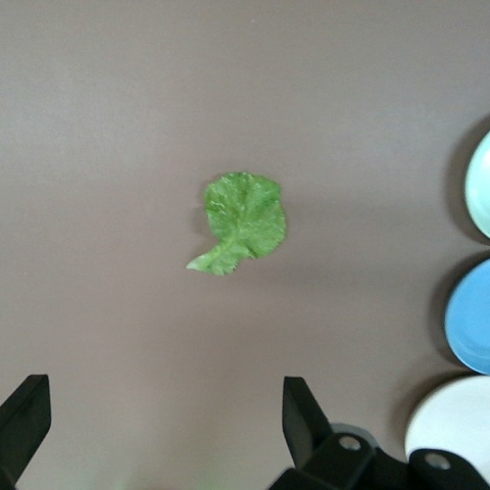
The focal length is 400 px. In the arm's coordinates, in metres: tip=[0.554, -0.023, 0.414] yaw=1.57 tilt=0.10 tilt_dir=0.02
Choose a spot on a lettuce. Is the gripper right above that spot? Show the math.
Lettuce: at (245, 222)
Spot straight below the gripper: (183, 238)
Gap right in the picture ≈ 0.089 m
Gap up in the picture ≈ 0.023 m
Picture right, in the arm's axes = (cos(yaw), sin(yaw)) = (cos(1.57), sin(1.57)) = (0.001, 1.000)
Picture up, in the arm's axes = (-sin(yaw), cos(yaw)) = (-1.000, 0.001)
Move = gap right × picture right + gap up × picture up = 0.089 × (0.001, 1.000) + 0.023 × (-1.000, 0.001) = (-0.023, 0.089) m
Target = tip + move = (0.554, -0.023) + (-0.023, 0.089) = (0.531, 0.066) m
Length of the move = √((-0.023)² + 0.089²) = 0.092 m
Lined up (within 0.02 m)? 0.092 ≥ 0.02, so no
